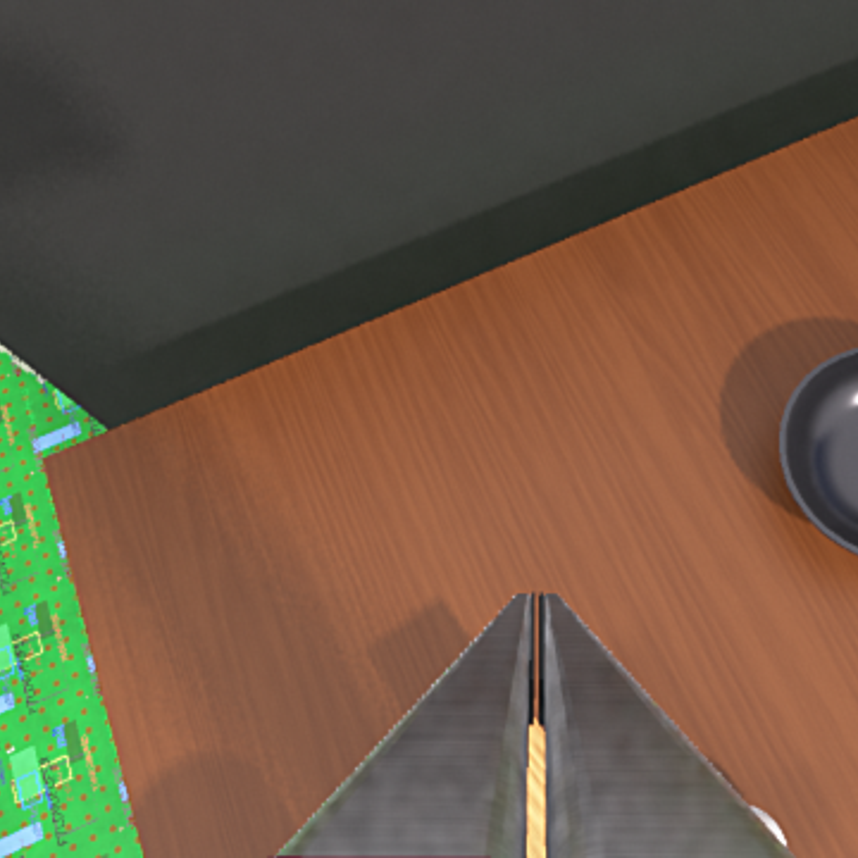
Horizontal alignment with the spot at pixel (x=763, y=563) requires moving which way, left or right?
right
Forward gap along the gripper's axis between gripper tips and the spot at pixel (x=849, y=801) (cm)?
27.0 cm
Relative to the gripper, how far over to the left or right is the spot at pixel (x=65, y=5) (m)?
left 0.220 m
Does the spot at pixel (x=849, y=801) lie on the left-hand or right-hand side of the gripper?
right
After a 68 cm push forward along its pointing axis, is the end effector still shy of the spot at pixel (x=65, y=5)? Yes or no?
no
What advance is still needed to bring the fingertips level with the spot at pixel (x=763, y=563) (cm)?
34.4 cm
